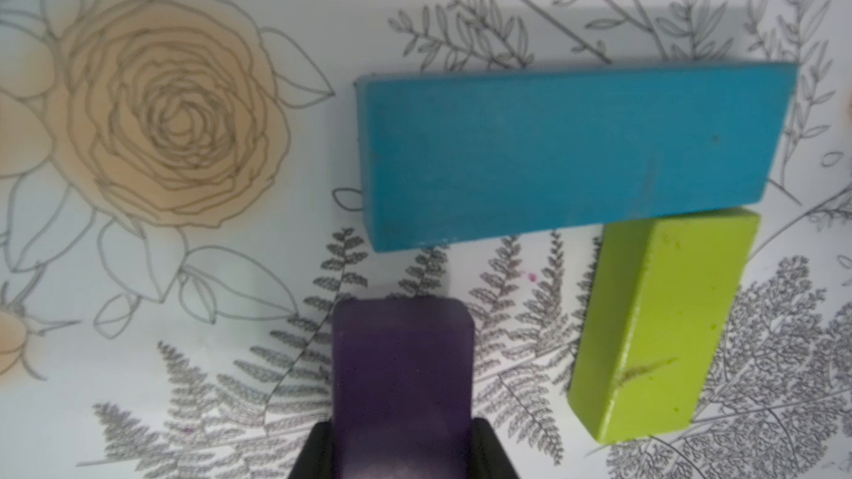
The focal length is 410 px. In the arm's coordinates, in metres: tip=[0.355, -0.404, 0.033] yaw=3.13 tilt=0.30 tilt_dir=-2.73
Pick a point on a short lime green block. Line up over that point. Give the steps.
Short lime green block: at (668, 262)
Spot straight below the gripper: (393, 439)
Offset right in the picture ≈ 0.063 m
Offset up in the picture ≈ 0.037 m
Picture right, in the arm's axes = (cos(yaw), sin(yaw)) = (cos(3.13), sin(3.13)) = (-1.000, 0.012)
Picture up, in the arm's axes = (-sin(yaw), cos(yaw)) = (-0.012, -1.000)
Move = offset right * picture right + offset up * picture up = 0.063 * (-1.000, 0.012) + 0.037 * (-0.012, -1.000) = (-0.063, -0.036) m
Goal = tip + move = (0.355, -0.404) + (-0.063, -0.036) = (0.292, -0.440) m
Length of the move = sqrt((-0.063)^2 + (-0.036)^2) = 0.073 m
Lined up to begin with (within 0.02 m)? 0.073 >= 0.02, so no
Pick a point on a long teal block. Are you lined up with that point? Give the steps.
Long teal block: at (513, 152)
Spot straight below the gripper: (393, 439)
Offset right in the picture ≈ 0.022 m
Offset up in the picture ≈ 0.062 m
Picture right, in the arm's axes = (cos(yaw), sin(yaw)) = (cos(3.13), sin(3.13)) = (-1.000, 0.012)
Picture up, in the arm's axes = (-sin(yaw), cos(yaw)) = (-0.012, -1.000)
Move = offset right * picture right + offset up * picture up = 0.022 * (-1.000, 0.012) + 0.062 * (-0.012, -1.000) = (-0.023, -0.062) m
Goal = tip + move = (0.355, -0.404) + (-0.023, -0.062) = (0.332, -0.466) m
Length of the move = sqrt((-0.023)^2 + (-0.062)^2) = 0.066 m
Lined up (within 0.02 m)? 0.066 >= 0.02, so no
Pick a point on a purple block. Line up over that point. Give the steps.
Purple block: at (402, 341)
Spot straight below the gripper: (393, 439)
Offset right in the picture ≈ 0.001 m
Offset up in the picture ≈ 0.029 m
Picture right, in the arm's axes = (cos(yaw), sin(yaw)) = (cos(3.13), sin(3.13)) = (-1.000, 0.012)
Picture up, in the arm's axes = (-sin(yaw), cos(yaw)) = (-0.012, -1.000)
Move = offset right * picture right + offset up * picture up = 0.001 * (-1.000, 0.012) + 0.029 * (-0.012, -1.000) = (-0.001, -0.029) m
Goal = tip + move = (0.355, -0.404) + (-0.001, -0.029) = (0.354, -0.433) m
Length of the move = sqrt((-0.001)^2 + (-0.029)^2) = 0.029 m
Lined up to begin with (within 0.02 m)? 0.029 >= 0.02, so no
